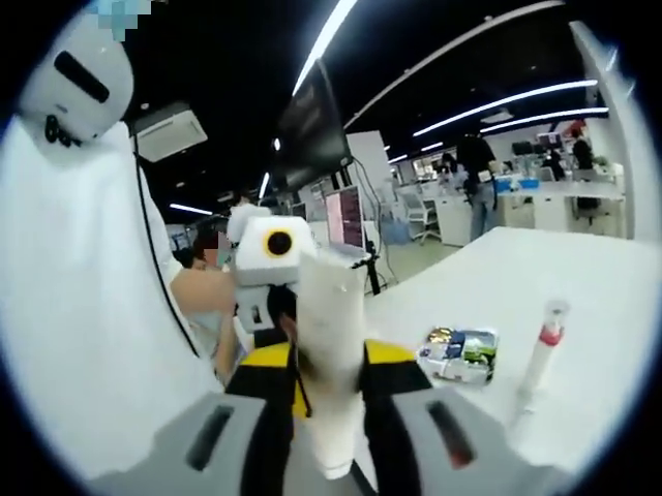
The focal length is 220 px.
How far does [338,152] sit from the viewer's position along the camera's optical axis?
529mm

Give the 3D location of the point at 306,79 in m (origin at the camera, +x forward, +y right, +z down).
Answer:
(0.537, -0.071, -0.538)

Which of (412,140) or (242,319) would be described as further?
(412,140)

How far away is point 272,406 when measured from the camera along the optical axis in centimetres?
6.2

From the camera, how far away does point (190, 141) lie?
230.3 centimetres

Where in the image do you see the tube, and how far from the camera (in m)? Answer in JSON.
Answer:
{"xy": [329, 351], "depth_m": 0.097}

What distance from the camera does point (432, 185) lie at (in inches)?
117.10

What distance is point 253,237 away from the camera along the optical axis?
180 millimetres

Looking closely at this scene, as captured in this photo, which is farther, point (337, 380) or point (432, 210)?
point (432, 210)

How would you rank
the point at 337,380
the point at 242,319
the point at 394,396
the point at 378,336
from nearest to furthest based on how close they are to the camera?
the point at 394,396, the point at 337,380, the point at 242,319, the point at 378,336

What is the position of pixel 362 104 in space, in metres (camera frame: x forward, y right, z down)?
(3.341, 0.616, -2.628)

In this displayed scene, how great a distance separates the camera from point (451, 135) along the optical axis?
165.30 inches

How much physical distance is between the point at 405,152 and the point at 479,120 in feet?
7.584

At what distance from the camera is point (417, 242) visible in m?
3.496

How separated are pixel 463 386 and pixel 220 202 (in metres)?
5.404

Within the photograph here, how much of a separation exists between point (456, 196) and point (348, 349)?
302.4 cm

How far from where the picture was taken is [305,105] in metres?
0.611

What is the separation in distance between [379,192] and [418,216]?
3.977 ft
